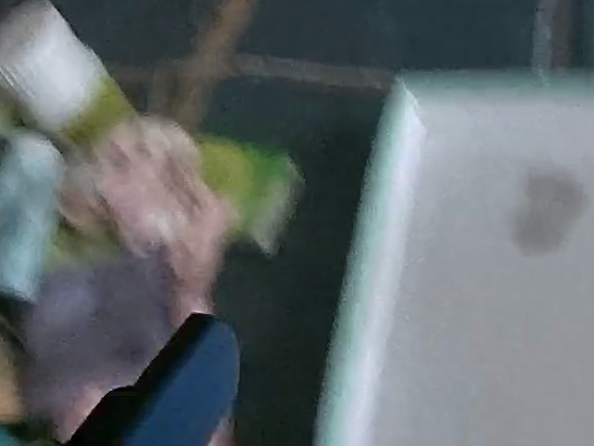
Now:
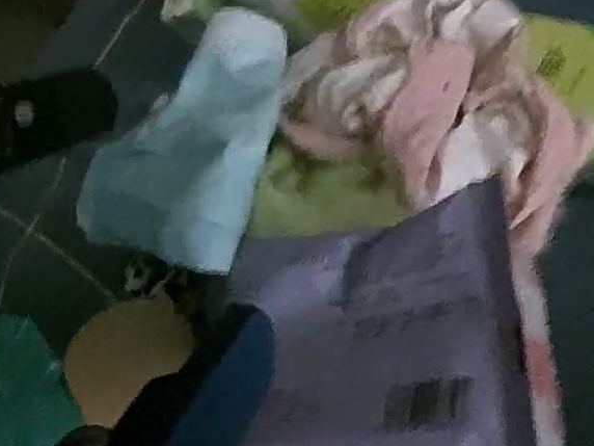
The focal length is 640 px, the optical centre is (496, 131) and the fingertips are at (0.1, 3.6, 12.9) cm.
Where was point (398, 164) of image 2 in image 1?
[121, 231]
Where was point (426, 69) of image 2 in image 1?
[136, 173]
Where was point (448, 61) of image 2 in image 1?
[149, 169]
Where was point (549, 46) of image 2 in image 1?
[211, 158]
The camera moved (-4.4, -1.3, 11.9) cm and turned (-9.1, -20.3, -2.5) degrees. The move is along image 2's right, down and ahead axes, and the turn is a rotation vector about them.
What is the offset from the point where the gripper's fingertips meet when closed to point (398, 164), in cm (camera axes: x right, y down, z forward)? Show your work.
Same point in image 1: (121, 231)
Lens distortion: too large to triangulate
Estimated depth: about 15.2 cm
Right of the camera = (x - centre x) * depth / focal length = (398 - 496) * 15.2 / 640 = -2.3 cm
Down from the camera = (y - centre y) * depth / focal length = (164 - 131) * 15.2 / 640 = 0.8 cm
From the fingertips = (right, down, depth) - fingertips = (-2.3, 0.8, 15.2) - (0.1, 3.6, 12.9) = (-2.4, -2.8, 2.3) cm
Between the fingers? no
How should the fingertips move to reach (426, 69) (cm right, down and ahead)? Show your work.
Same point in image 1: (136, 173)
Lens distortion: too large to triangulate
Estimated depth: about 16.1 cm
Right of the camera = (x - centre x) * depth / focal length = (426 - 496) * 16.1 / 640 = -1.8 cm
Down from the camera = (y - centre y) * depth / focal length = (69 - 131) * 16.1 / 640 = -1.6 cm
From the fingertips = (right, down, depth) - fingertips = (-1.8, -1.6, 16.1) - (0.1, 3.6, 12.9) = (-1.9, -5.2, 3.2) cm
Between the fingers? no
